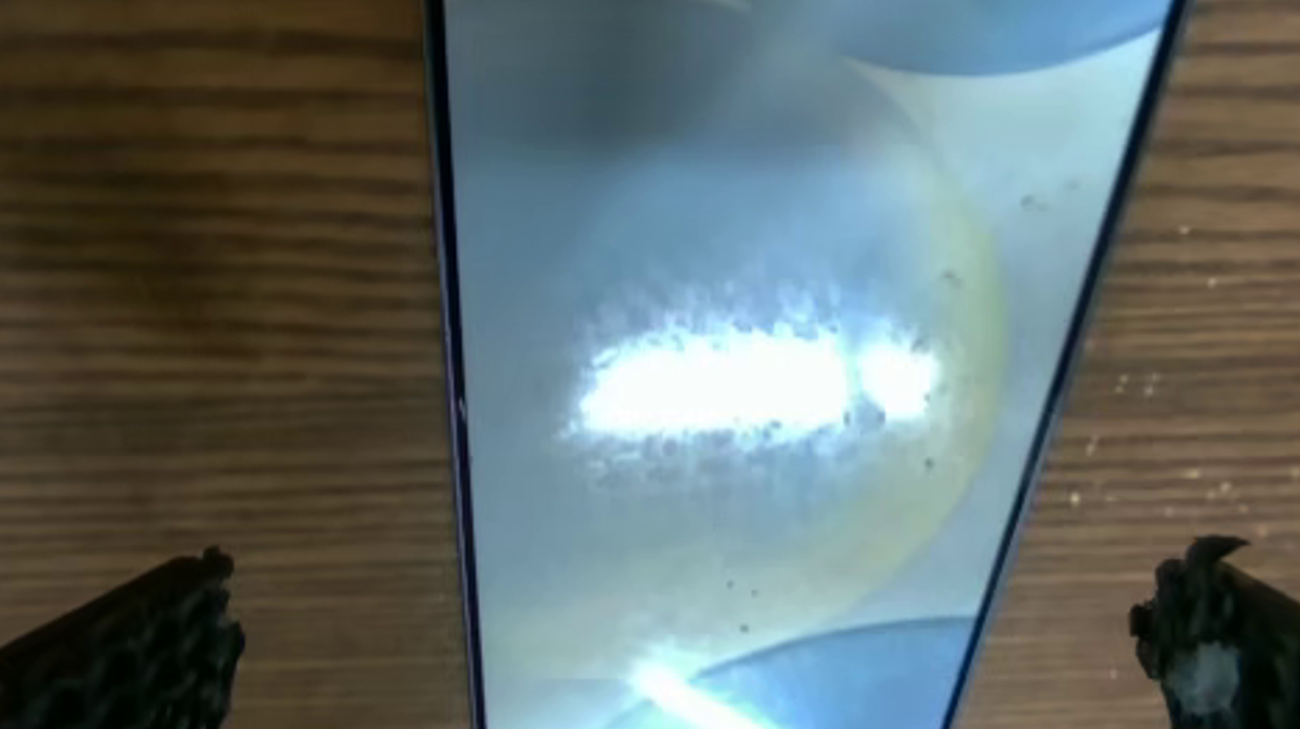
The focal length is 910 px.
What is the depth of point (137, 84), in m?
0.098
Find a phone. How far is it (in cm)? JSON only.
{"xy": [808, 23], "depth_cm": 9.3}
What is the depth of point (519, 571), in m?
0.130
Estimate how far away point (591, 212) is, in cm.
10.2
